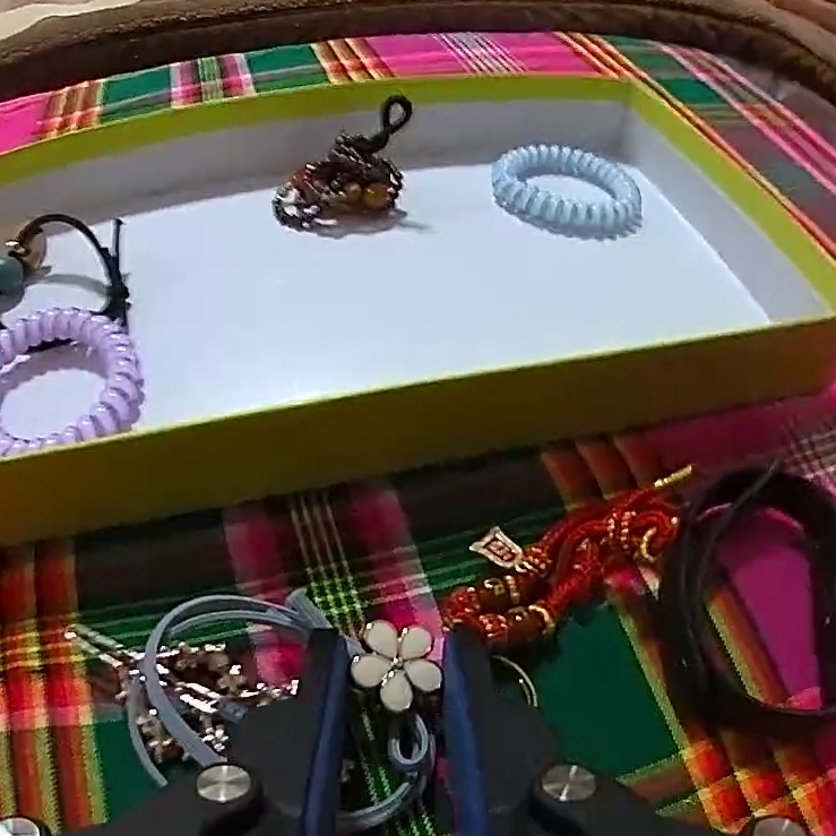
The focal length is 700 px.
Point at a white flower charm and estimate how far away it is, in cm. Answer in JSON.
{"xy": [391, 669], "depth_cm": 11.5}
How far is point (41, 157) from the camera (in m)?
0.21
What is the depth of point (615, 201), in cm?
22.2
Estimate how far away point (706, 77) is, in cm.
32.3
